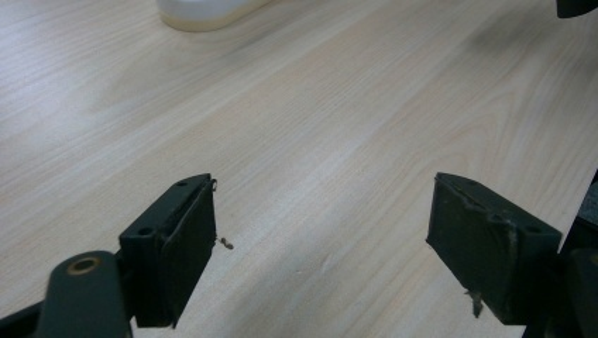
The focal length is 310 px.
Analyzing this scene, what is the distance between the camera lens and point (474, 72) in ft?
0.743

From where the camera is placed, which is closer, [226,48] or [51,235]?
[51,235]

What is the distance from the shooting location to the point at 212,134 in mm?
178

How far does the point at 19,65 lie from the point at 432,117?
273 millimetres

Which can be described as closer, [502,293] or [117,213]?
[502,293]

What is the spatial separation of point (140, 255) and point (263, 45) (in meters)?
0.200

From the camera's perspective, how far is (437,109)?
202mm

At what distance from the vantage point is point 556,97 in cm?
21.7

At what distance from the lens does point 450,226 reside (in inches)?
2.98

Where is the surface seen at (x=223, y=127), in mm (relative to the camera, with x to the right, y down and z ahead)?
(-45, -25, 182)

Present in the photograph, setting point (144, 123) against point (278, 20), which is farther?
point (278, 20)

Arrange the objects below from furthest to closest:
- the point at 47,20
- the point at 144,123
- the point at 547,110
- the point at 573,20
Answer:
the point at 573,20 > the point at 47,20 > the point at 547,110 > the point at 144,123

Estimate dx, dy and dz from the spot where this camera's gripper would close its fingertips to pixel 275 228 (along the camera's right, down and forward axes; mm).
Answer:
(-21, 21, 34)

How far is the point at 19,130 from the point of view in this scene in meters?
0.171

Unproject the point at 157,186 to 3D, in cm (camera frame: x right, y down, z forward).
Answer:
(-7.3, 0.9, 15.6)

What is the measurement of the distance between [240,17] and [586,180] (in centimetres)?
25.8

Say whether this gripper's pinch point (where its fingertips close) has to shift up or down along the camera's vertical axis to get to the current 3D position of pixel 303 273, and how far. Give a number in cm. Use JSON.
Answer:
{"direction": "down", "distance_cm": 3.9}

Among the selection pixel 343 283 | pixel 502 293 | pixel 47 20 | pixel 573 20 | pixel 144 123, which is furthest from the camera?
pixel 573 20

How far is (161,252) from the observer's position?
0.064 m

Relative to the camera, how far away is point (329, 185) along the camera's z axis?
0.163 m

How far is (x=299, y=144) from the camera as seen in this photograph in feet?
0.583

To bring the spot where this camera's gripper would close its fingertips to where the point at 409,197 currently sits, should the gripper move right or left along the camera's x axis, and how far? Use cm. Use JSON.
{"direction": "right", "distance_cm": 4.9}

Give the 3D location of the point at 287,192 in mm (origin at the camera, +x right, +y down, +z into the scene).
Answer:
(-6, 12, 159)

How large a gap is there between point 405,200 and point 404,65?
0.382 feet

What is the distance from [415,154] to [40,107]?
224mm

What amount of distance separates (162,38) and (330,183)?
17.1 centimetres

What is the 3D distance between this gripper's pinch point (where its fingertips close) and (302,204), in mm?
44
